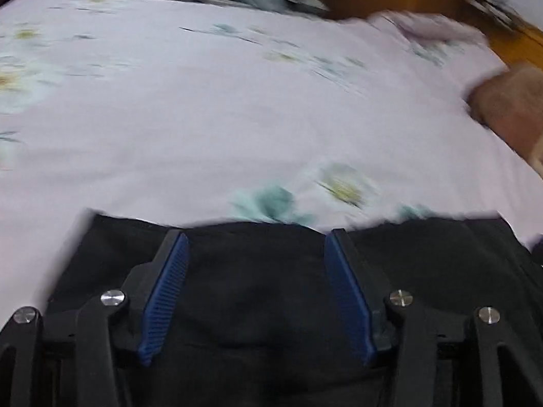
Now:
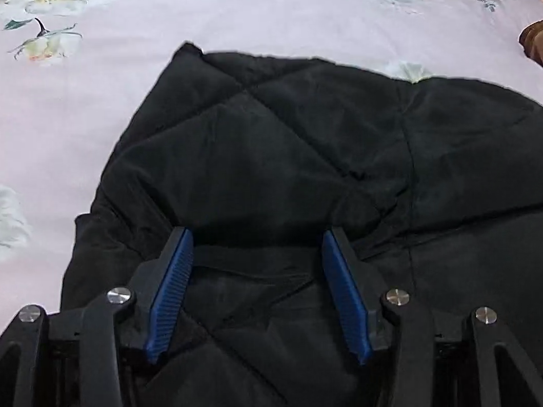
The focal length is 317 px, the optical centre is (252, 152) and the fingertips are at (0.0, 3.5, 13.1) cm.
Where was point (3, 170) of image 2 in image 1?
out of view
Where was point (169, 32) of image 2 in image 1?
[101, 141]
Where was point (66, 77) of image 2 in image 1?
[9, 196]
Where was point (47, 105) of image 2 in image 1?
out of view
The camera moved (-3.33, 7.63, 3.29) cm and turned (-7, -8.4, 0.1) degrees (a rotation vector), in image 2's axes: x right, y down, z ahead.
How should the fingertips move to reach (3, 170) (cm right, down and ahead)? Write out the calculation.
In image 1: out of view, so can't triangulate
Estimated depth: about 15.9 cm
Right of the camera: about -16.2 cm
Down from the camera: about 1.2 cm
Offset = (right, down, depth) - fingertips = (-16.2, 1.2, 15.9) - (0.0, 3.5, 13.1) = (-16.2, -2.3, 2.8) cm
Would closing now pinch that exact spot? no
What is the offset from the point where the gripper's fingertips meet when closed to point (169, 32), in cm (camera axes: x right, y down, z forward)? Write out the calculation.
In image 1: (101, 141)
Lens distortion: too large to triangulate
Estimated depth: about 31.5 cm
Right of the camera: about -8.9 cm
Down from the camera: about -13.0 cm
Offset = (right, down, depth) - fingertips = (-8.9, -13.0, 31.5) - (0.0, 3.5, 13.1) = (-8.9, -16.5, 18.4) cm
Would closing now pinch that exact spot? no
